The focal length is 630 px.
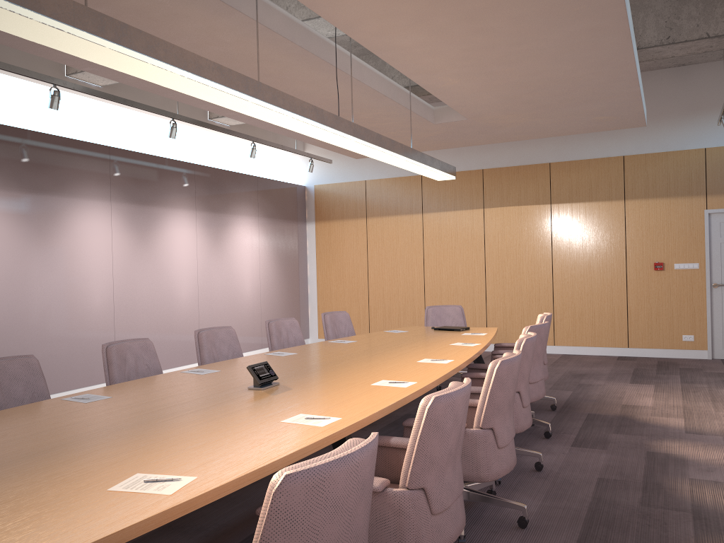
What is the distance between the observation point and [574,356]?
9628mm

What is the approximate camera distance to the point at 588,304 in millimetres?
9745

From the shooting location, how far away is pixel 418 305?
36.0ft

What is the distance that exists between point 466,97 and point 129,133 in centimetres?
480

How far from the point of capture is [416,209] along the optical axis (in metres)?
11.0

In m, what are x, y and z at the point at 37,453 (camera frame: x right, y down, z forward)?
(-1.27, 0.71, 2.45)

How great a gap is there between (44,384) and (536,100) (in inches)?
201

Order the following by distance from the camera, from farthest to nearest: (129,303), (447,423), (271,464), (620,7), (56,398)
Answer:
(129,303), (620,7), (56,398), (447,423), (271,464)

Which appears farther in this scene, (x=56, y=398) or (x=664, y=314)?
(x=664, y=314)

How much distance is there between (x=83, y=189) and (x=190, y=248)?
1.94m

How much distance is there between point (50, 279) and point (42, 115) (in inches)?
77.0

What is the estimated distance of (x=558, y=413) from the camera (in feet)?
19.7

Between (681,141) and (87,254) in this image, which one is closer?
(87,254)

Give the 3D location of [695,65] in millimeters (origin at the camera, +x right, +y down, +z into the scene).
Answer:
(4815, -2977, 9056)

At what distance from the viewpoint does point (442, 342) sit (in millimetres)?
5680

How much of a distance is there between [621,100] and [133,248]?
603cm

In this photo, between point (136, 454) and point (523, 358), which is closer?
point (136, 454)

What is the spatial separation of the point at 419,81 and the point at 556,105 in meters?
1.82

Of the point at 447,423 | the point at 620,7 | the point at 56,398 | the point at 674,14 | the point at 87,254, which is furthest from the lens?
the point at 87,254

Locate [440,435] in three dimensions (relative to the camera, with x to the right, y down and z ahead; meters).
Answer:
(0.30, 0.63, 2.42)

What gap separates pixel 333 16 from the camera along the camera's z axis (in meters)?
4.11

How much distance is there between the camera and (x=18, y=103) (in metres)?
7.06

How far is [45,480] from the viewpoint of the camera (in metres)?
2.13
